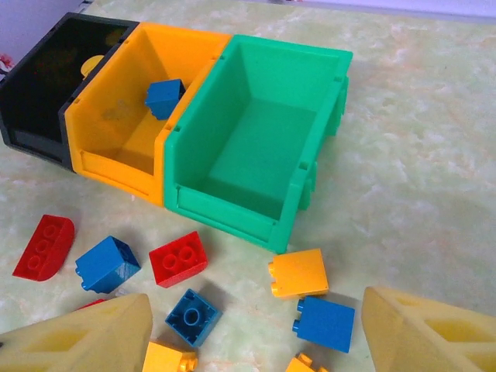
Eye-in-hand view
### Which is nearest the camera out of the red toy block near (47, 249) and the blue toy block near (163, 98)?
the red toy block

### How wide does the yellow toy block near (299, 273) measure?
0.040 metres

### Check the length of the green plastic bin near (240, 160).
0.184 metres

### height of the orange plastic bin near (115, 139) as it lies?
0.079 metres

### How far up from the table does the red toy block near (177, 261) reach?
0.024 metres

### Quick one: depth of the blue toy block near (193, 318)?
0.248 metres

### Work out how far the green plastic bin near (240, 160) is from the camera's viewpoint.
0.324 metres

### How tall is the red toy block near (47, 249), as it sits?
0.024 metres

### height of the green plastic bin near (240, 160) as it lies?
0.079 metres

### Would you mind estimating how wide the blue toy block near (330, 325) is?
0.038 metres

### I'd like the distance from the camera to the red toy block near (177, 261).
0.266 metres

